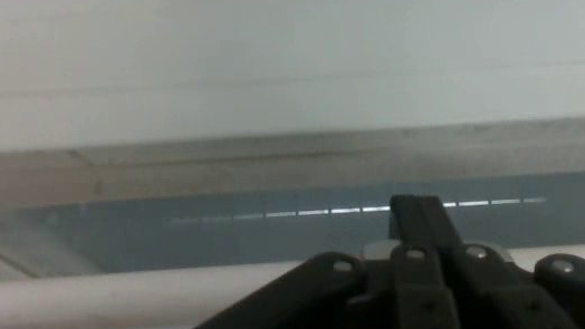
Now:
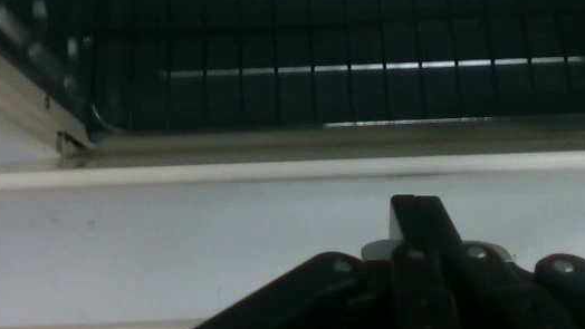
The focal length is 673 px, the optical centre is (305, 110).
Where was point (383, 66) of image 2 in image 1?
[360, 209]
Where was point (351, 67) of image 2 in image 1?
[331, 211]
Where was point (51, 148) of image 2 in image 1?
hidden
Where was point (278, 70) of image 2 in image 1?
[266, 215]
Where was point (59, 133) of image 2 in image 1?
hidden
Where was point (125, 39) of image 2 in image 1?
hidden
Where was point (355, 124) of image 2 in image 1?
hidden
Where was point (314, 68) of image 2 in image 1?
[298, 213]
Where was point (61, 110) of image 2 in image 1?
[73, 263]
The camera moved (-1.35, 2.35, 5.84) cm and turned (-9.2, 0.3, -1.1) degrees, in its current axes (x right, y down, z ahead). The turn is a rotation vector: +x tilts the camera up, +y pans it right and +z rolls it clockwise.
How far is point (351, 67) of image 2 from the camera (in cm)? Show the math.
Same point in image 1: (331, 211)
Lens distortion: small
Without the rotation = (331, 211) rotated by (9.2, -0.3, 1.1) degrees = (326, 103)
Disparity in y = 103 - 67 = 36 px
Pixels from centre = 103 - 110 = -7 px
Depth = (focal length * move down - pixels from centre * move ahead) / disparity = (673 * 2.35 - (-7) * 5.84) / 36 = (1581.55 - (-40.88)) / 36 = 1622.43 / 36 = 45.1 cm
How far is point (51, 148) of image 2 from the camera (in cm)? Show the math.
Same point in image 1: hidden, so can't triangulate
Depth ~ 39.2 cm
